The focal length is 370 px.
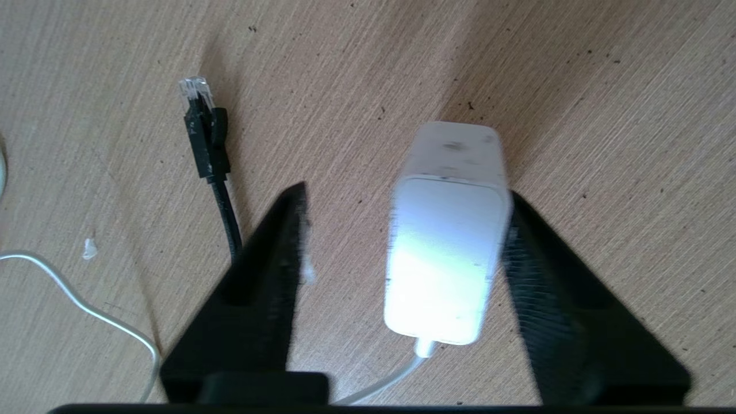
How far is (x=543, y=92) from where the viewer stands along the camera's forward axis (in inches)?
4.91

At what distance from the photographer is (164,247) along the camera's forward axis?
17.1cm

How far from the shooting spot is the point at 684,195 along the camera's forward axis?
0.121 meters

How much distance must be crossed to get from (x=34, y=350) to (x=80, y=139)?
12.9cm

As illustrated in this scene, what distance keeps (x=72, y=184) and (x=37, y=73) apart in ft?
0.173

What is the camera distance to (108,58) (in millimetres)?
162

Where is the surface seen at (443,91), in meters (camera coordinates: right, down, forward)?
(0.027, -0.043, 0.132)

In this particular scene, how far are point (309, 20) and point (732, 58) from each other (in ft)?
0.450

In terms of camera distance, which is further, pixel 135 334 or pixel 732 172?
pixel 135 334

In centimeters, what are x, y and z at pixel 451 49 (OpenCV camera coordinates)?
(2.9, -5.7, 12.9)

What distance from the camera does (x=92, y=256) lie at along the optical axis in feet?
0.598

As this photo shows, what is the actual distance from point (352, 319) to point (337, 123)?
82 millimetres

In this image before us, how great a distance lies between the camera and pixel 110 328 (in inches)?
7.52

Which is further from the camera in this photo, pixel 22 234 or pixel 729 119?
pixel 22 234

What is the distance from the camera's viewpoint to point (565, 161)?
127 millimetres

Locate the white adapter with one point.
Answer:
(445, 253)

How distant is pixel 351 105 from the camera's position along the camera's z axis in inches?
5.51

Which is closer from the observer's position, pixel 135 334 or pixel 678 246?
pixel 678 246
